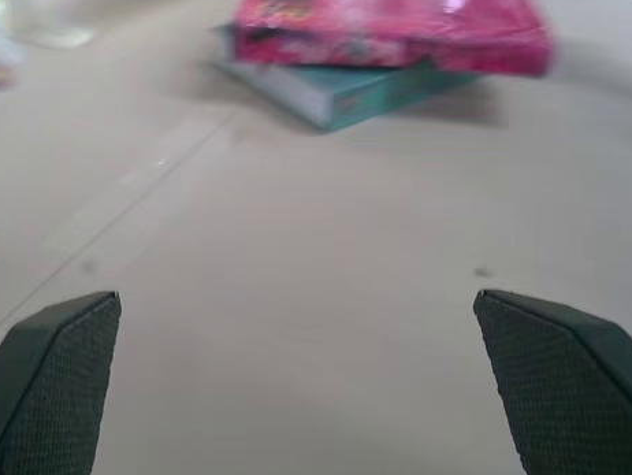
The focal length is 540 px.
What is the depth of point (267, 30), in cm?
38.6
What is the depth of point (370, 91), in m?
0.39
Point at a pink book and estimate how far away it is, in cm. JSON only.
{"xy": [303, 15], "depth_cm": 40.4}
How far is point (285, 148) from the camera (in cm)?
36.9
